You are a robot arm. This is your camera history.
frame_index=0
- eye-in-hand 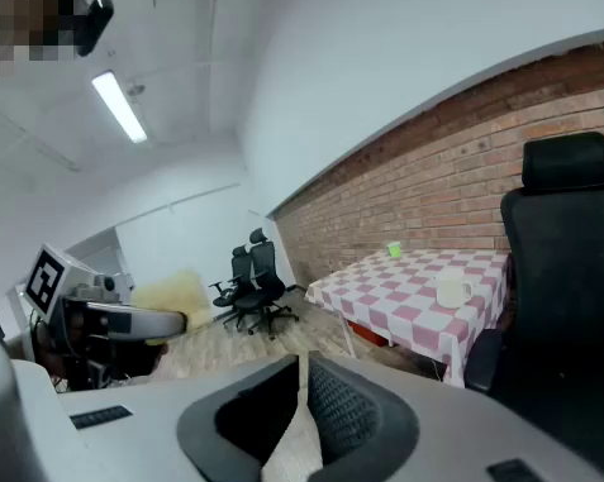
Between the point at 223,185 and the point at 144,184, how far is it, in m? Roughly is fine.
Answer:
~1.4 m.
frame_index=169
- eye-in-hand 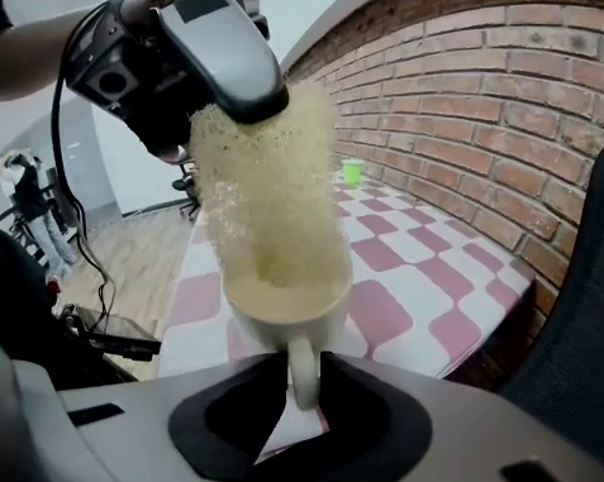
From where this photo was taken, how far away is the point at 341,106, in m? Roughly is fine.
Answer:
~0.9 m.
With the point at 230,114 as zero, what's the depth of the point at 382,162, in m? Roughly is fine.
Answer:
~0.6 m.
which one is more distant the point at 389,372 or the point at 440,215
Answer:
The point at 440,215.
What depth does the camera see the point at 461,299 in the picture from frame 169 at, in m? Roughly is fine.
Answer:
~0.2 m.
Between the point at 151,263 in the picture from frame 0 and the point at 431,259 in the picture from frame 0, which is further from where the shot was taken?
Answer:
The point at 151,263 in the picture from frame 0.
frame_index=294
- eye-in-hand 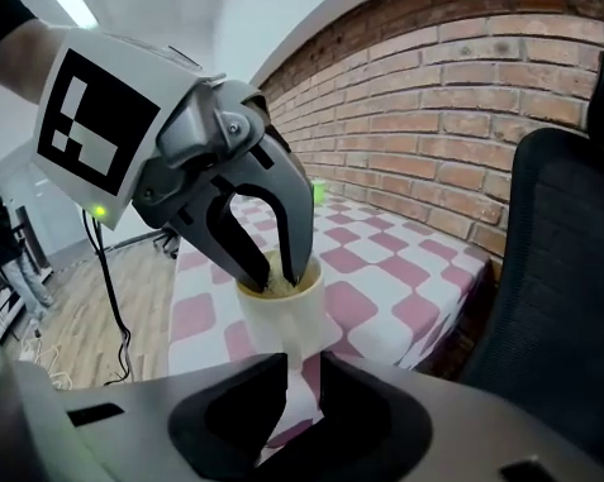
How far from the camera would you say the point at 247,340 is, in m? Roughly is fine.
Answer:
~0.2 m.
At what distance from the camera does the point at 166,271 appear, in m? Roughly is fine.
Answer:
~1.9 m.
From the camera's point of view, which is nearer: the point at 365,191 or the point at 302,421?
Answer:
The point at 302,421.
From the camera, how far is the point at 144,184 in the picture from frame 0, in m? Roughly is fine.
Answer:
~2.7 m.
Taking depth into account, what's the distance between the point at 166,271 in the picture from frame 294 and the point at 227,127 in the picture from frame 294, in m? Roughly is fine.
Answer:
~2.4 m.
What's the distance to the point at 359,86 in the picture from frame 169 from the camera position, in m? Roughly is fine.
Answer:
~0.7 m.
